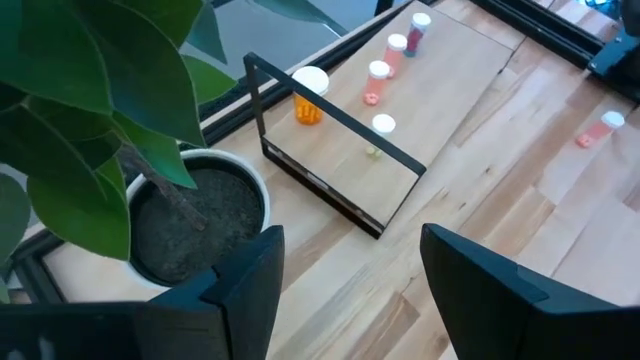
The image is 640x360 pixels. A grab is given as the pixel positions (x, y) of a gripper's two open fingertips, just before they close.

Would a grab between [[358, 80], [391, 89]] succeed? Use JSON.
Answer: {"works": true}

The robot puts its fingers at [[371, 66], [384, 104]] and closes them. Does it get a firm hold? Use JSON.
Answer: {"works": true}

